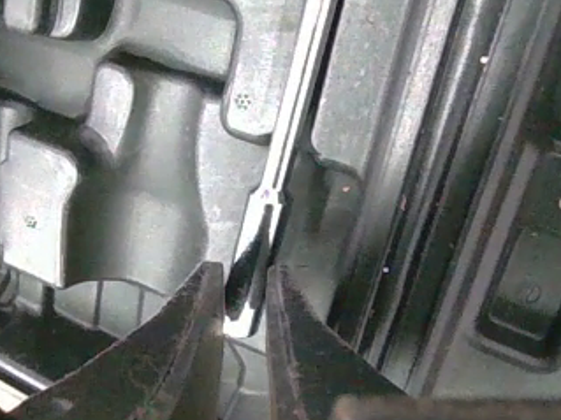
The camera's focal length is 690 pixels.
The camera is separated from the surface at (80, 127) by 16.9 cm.
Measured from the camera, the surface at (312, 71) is 12.8 cm away.
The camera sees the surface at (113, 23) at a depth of 15.9 cm.
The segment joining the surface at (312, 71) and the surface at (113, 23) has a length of 5.8 cm.
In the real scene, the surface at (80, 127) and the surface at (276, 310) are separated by 8.2 cm, point to point.
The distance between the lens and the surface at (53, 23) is 15.7 cm.
